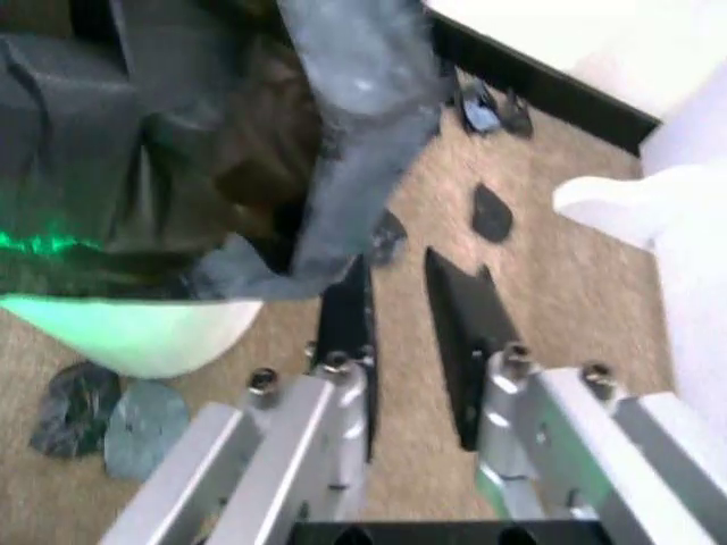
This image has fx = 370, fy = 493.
* **sensor-to-point at x=223, y=350 distance (cm):** 36.7
* **closer one (the point at x=587, y=191, the point at x=453, y=508):** point at x=453, y=508
* **real distance the point at x=508, y=60 to the point at x=570, y=332 (cm):** 32.3
* **camera range to the point at x=565, y=293 (cm):** 50.7
* **less depth (the point at x=570, y=332 vs the point at x=508, y=60):** point at x=570, y=332
* **range to the point at x=667, y=106 (cm):** 54.8
* **line length the point at x=667, y=106 to the point at x=565, y=293 (cm):** 27.9
* **line length the point at x=453, y=508 to the point at x=587, y=191 (cm):** 38.8
